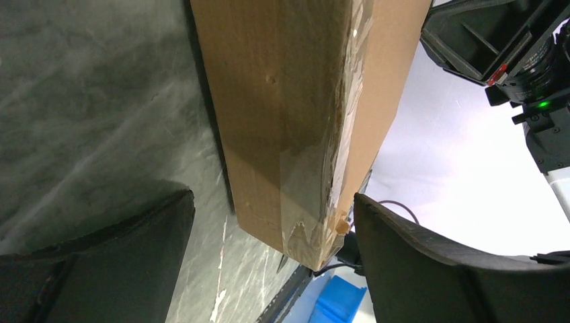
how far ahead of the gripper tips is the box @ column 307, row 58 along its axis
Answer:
0.6 cm
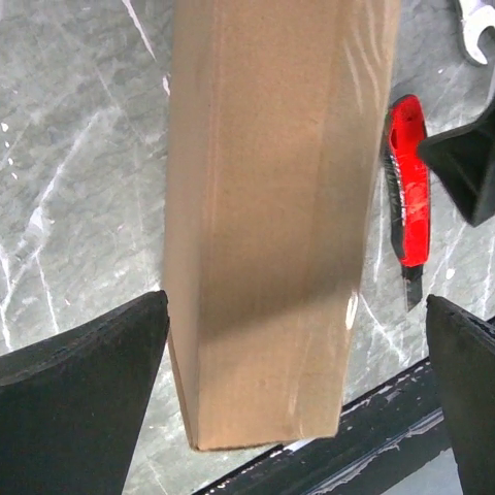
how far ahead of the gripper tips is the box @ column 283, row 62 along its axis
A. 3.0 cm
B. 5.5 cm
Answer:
B. 5.5 cm
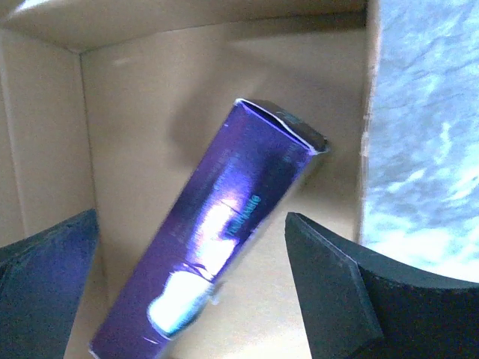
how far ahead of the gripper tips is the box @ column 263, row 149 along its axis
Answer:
1.0 cm
